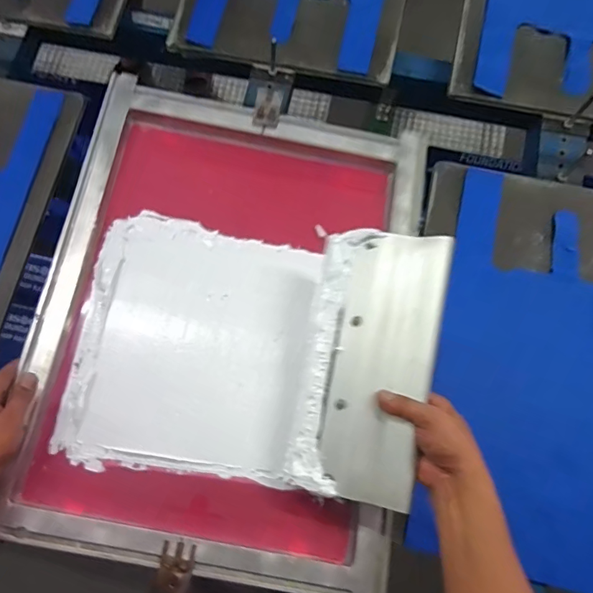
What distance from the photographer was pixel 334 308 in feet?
1.748

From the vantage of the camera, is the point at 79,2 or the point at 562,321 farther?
the point at 79,2

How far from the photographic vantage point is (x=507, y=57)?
2.903 feet

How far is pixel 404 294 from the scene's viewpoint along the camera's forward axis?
1.693 ft

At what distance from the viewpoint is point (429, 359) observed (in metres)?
0.492

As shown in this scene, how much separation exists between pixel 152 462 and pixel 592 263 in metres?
0.719

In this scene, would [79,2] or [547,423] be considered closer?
[547,423]

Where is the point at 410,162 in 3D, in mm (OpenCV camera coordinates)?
(158, -185, 702)

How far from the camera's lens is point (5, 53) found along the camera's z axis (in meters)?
0.832

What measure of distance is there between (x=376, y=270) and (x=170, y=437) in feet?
1.065

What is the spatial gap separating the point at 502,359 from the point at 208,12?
0.789 metres

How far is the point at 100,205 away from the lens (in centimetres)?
60.3

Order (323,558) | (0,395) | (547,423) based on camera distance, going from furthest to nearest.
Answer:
(547,423), (323,558), (0,395)

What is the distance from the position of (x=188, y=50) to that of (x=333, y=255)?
537 millimetres

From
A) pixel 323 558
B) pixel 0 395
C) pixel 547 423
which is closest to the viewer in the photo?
pixel 0 395

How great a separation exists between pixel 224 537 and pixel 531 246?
0.635 meters

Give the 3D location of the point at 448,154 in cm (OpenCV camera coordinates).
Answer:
(35.6, -32.7, 118.6)

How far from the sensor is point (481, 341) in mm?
730

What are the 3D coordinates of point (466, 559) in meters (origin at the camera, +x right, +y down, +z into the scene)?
(0.155, 0.244, 0.392)

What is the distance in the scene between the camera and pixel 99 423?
19.75 inches

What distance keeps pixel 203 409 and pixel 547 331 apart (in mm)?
538

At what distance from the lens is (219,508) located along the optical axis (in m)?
0.498
